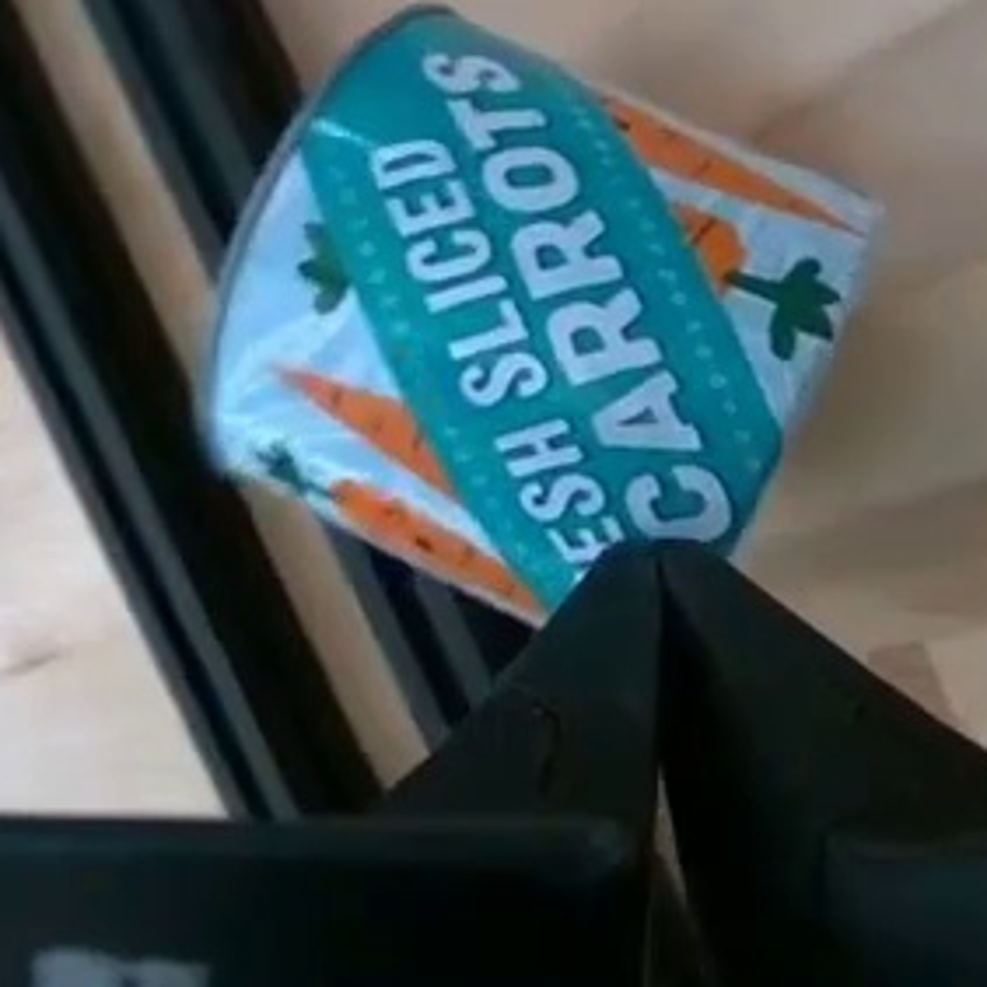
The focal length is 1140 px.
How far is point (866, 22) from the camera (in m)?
0.154
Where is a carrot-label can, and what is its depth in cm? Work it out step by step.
Location: (544, 281)
Opposite edges: (248, 208), (782, 446)
Apparent size = sqrt((782 - 248)^2 + (446 - 208)^2) = 585 px
True size ≈ 6.3 cm
Depth = focal length * true size / apparent size = 1140 * 6.3 / 585 = 12.3 cm
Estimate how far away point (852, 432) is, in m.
0.168
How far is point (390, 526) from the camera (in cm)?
12.5
